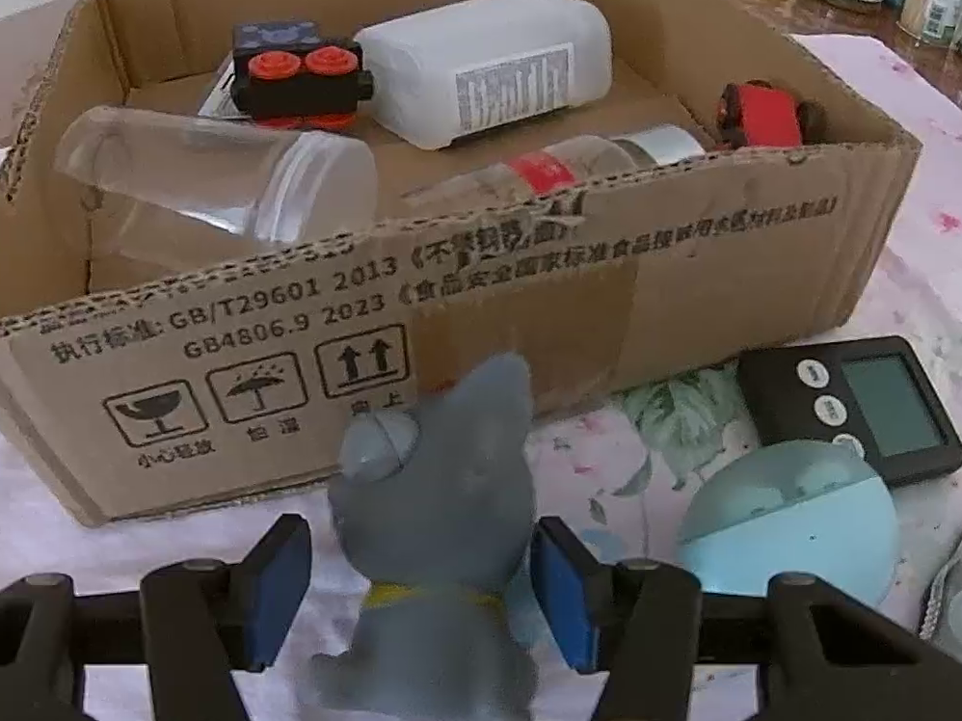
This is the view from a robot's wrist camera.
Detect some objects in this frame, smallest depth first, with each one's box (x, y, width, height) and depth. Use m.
1. light blue round case: [678, 441, 220, 165]; 0.146 m
2. clear plastic jar: [403, 124, 304, 93]; 0.180 m
3. clear plastic cup: [55, 106, 322, 161]; 0.183 m
4. red black toy block: [717, 81, 107, 67]; 0.192 m
5. red black toy block: [231, 20, 143, 107]; 0.241 m

